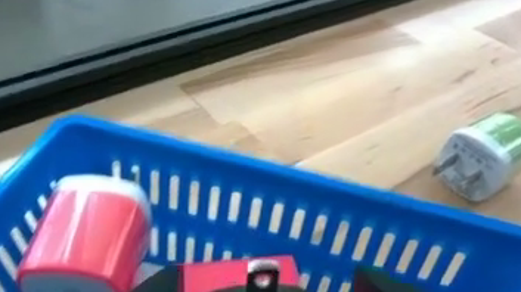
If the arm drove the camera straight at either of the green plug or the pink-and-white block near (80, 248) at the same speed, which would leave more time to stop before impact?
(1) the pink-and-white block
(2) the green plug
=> 2
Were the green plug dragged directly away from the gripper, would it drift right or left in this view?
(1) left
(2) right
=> 2
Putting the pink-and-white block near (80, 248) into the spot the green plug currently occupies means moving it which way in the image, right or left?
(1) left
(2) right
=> 2
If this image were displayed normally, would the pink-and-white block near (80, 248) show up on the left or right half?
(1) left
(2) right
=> 1
